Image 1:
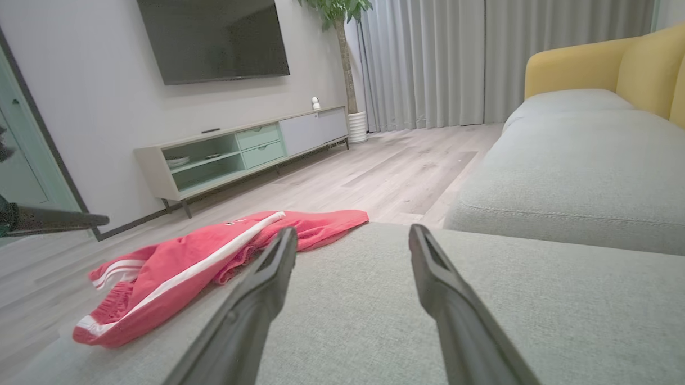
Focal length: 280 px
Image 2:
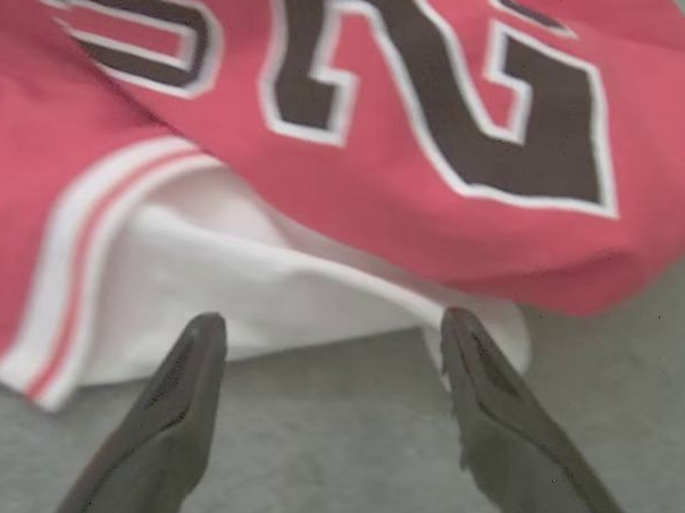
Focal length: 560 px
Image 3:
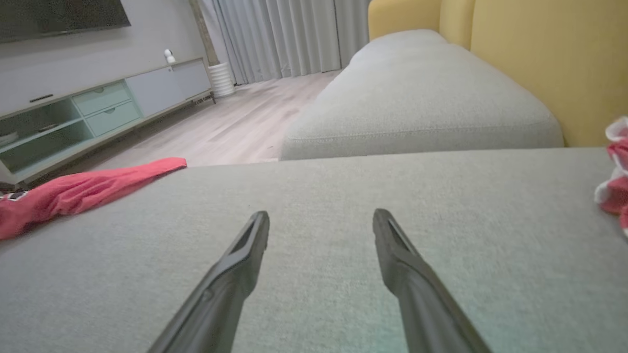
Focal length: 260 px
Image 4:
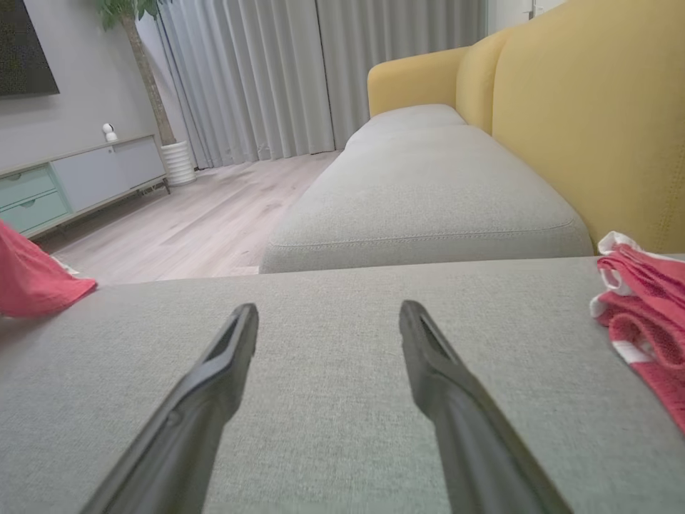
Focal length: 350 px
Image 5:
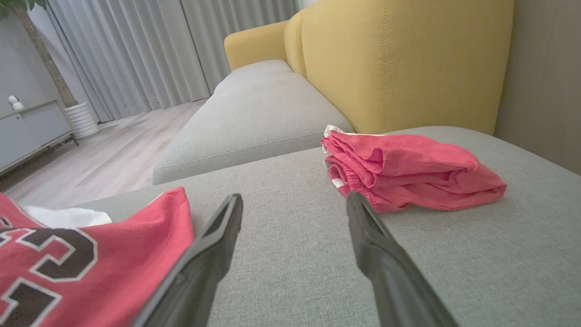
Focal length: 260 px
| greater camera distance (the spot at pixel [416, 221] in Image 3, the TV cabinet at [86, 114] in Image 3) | TV cabinet at [86, 114] in Image 3 |
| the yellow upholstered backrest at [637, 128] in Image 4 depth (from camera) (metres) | 0.5 |
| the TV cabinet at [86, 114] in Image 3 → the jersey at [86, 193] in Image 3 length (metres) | 2.0 |
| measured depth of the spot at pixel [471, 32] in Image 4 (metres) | 3.2 |
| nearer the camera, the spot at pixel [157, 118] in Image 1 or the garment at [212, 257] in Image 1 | garment at [212, 257] in Image 1 |
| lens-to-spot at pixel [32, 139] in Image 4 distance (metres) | 2.3 |
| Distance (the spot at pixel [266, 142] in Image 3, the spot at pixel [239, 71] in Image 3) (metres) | 2.8 |
